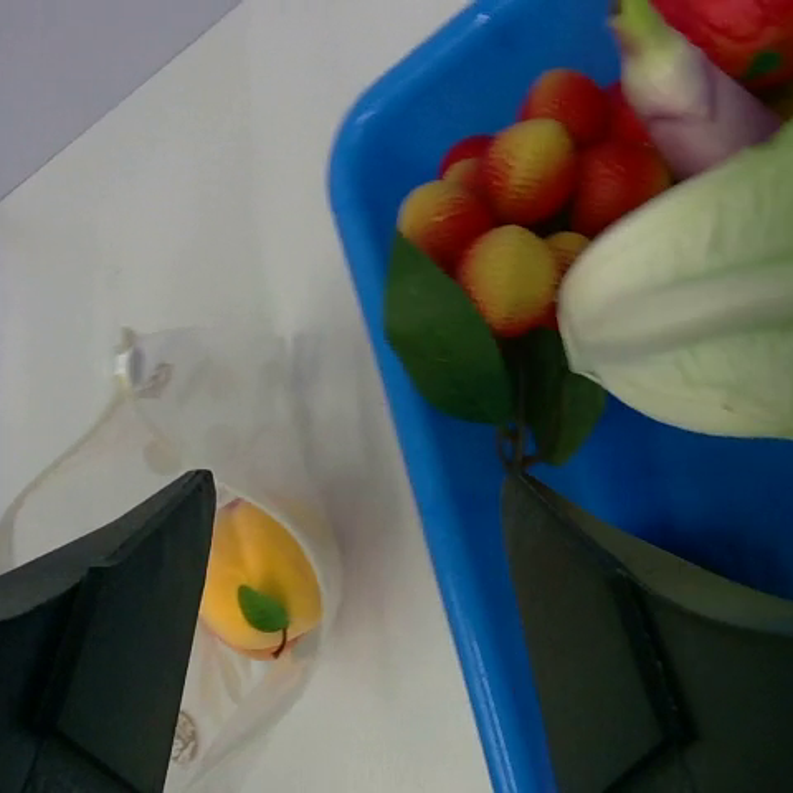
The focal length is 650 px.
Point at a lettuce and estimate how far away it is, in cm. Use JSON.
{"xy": [729, 314], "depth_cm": 18.9}
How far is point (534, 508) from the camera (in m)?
0.121
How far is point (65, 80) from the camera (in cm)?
64.8
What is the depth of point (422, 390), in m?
0.255
